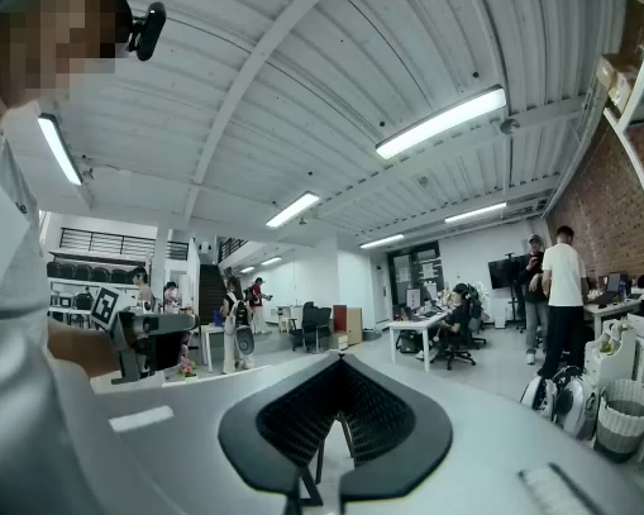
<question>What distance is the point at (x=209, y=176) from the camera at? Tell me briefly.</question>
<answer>The depth is 2.46 m.</answer>
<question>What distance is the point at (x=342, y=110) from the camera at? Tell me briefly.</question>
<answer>The depth is 1.60 m.</answer>
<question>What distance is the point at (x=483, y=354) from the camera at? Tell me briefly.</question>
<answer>The depth is 2.27 m.</answer>
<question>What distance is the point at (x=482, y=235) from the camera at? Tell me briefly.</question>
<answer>The depth is 4.05 m.</answer>
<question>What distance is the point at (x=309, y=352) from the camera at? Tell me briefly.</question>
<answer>The depth is 3.92 m.</answer>
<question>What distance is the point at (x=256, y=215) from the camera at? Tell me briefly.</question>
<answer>The depth is 3.85 m.</answer>
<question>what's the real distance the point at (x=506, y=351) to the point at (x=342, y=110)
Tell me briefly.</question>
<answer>About 4.14 m.</answer>
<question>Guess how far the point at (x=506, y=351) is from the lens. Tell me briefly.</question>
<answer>I'd estimate 2.11 m.</answer>
